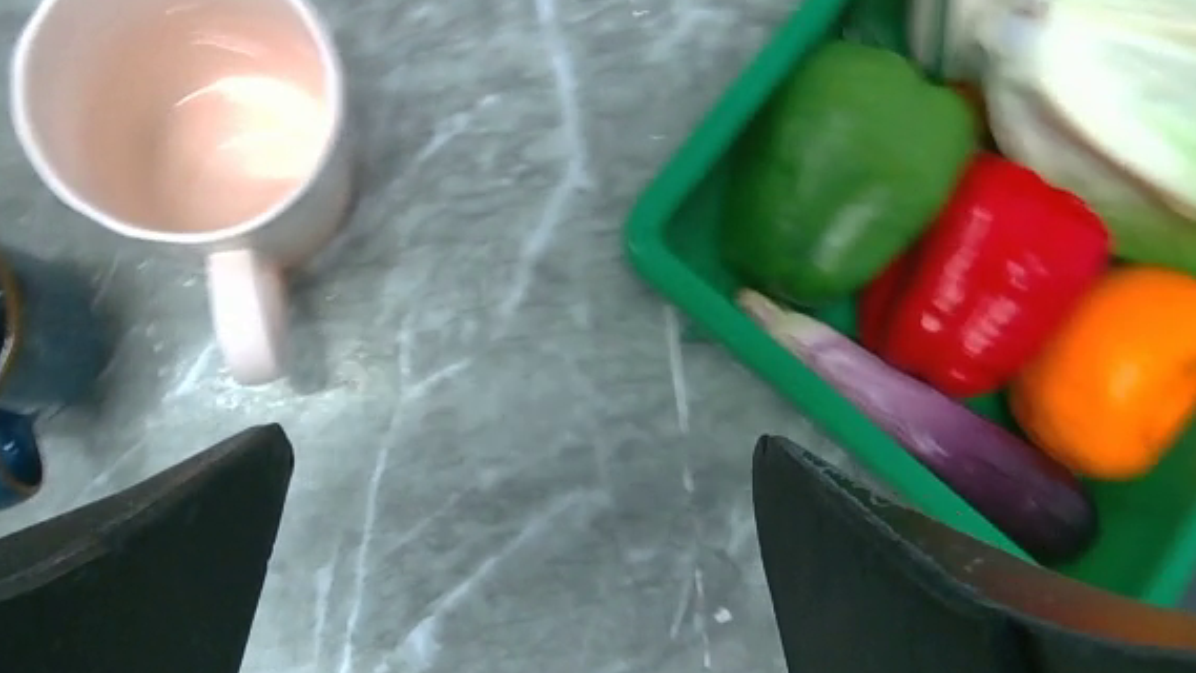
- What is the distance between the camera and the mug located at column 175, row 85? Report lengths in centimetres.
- 29.4 centimetres
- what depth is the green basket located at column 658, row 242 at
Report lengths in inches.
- 10.9 inches
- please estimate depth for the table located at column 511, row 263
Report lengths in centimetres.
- 33.1 centimetres
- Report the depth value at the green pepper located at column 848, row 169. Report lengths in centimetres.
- 28.4 centimetres
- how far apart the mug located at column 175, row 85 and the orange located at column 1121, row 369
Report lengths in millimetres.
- 358 millimetres
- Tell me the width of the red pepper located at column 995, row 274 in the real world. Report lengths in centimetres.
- 8.3 centimetres
